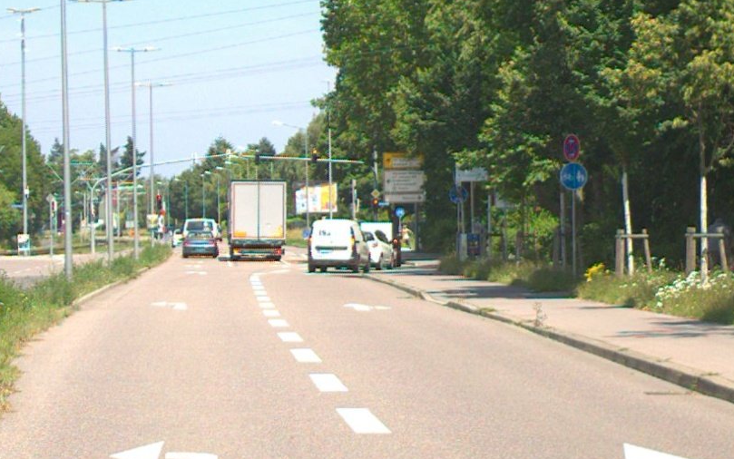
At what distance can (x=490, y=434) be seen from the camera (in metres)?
22.4

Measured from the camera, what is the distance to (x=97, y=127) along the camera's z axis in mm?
71047

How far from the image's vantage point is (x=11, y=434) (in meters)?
21.4

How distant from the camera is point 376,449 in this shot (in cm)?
2090

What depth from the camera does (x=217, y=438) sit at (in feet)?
71.4

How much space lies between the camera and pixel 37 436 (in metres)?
21.7

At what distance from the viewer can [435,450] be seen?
2074 centimetres

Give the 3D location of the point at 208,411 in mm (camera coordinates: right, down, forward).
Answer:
(-1277, 1451, 24951)

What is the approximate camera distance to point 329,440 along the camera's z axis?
21.4 meters

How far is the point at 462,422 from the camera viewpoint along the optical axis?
23.8m
